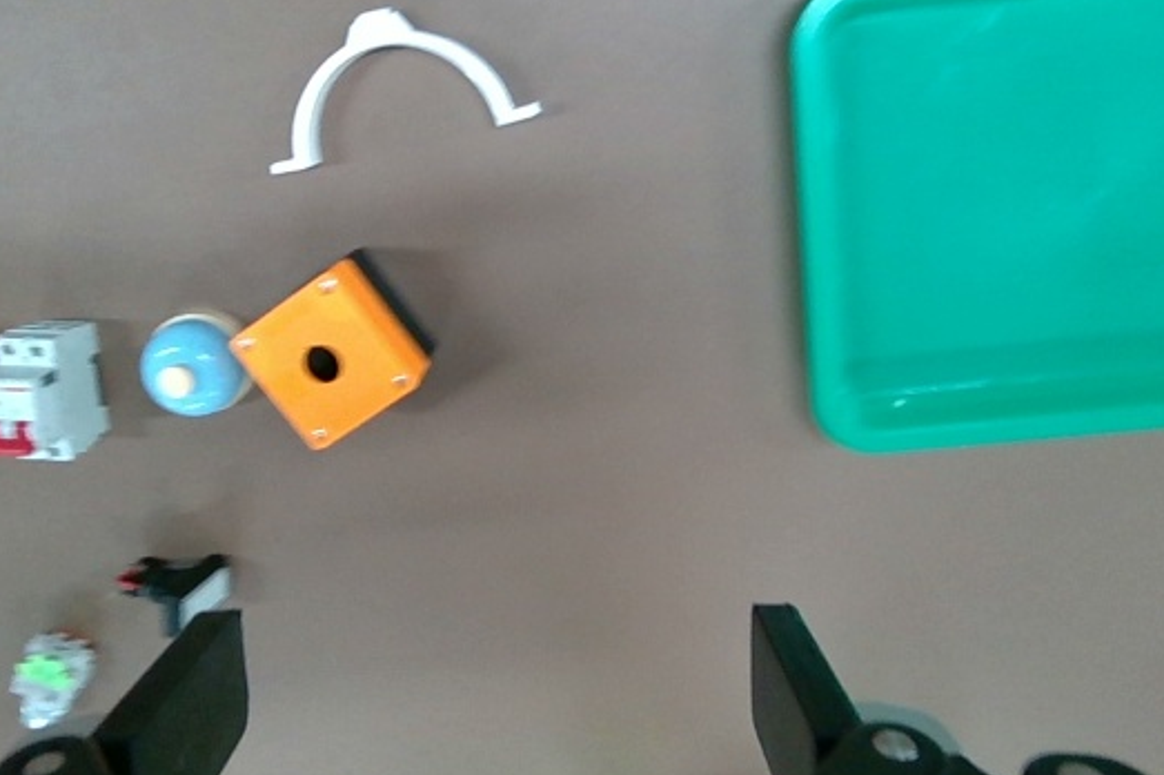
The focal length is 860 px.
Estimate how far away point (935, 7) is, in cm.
44.9
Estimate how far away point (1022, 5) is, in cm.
44.7
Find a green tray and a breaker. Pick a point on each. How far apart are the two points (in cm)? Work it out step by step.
Green tray: at (1031, 116), depth ≈ 46.3 cm
Breaker: at (38, 406), depth ≈ 48.3 cm
Offset in the image plane ≈ 57.2 cm
Depth offset = 48.3 - 46.3 = 2.0 cm
Distance = √(offset in the image plane² + depth offset²) = √(57.2² + 2.0²) = 57.2 cm
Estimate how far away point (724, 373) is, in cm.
51.7
